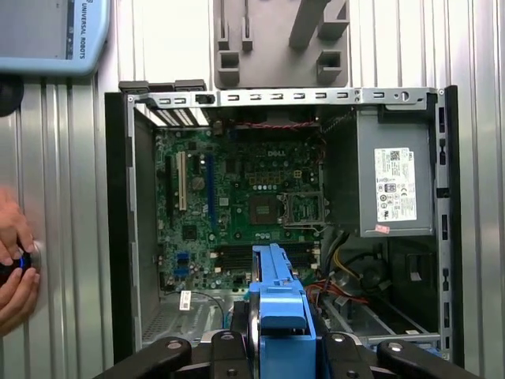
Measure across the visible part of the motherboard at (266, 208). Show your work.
Physical size ≈ 24.8 cm
Endpoints: (157, 210), (325, 208)
Size in pixels = √((325 − 157)² + (210 − 208)²) = 168 px
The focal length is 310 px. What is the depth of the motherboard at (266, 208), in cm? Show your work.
Depth = focal length × physical size ÷ size in pixels = 310 × 24.8 ÷ 168 = 45.8 cm
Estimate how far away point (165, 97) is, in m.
0.308
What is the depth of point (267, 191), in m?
0.468
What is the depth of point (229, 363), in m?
0.093
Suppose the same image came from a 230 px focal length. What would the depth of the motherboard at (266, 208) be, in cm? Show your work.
Depth = focal length × physical size ÷ size in pixels = 230 × 24.8 ÷ 168 = 34.0 cm
